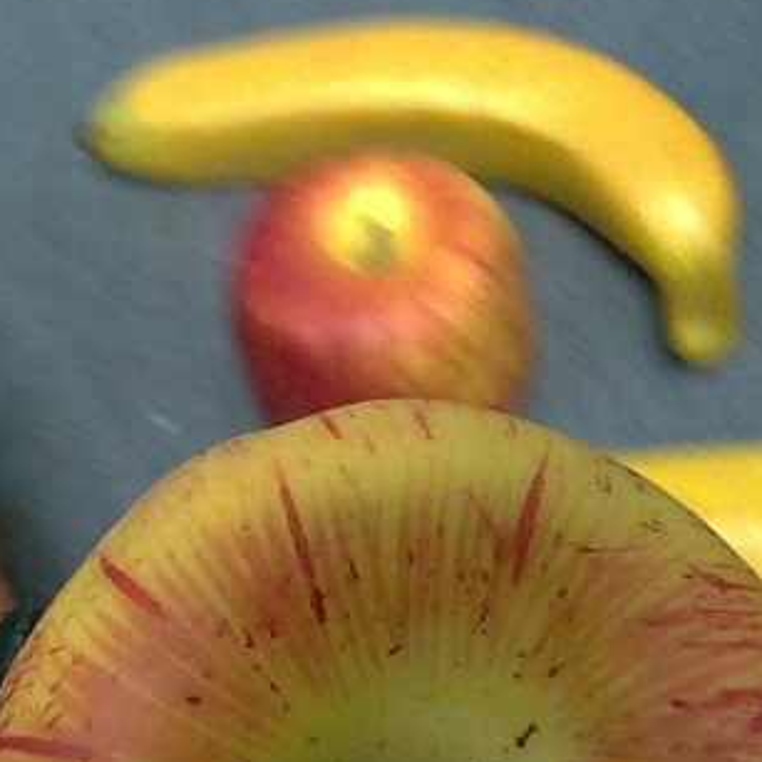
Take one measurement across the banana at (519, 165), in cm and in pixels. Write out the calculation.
True span ≈ 16.0 cm
Endpoints: (185, 52), (735, 238)
Apparent span = sqrt((735 - 185)^2 + (238 - 52)^2) = 581 px
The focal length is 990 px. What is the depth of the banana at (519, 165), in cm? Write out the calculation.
Distance from the camera = focal length * true span / apparent span = 990 * 16.0 / 581 = 27.3 cm
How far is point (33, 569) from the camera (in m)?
0.233
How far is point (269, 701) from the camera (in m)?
0.065
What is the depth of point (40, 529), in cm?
23.9
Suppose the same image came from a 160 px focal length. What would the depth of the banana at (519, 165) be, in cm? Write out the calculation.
Distance from the camera = focal length * true span / apparent span = 160 * 16.0 / 581 = 4.4 cm
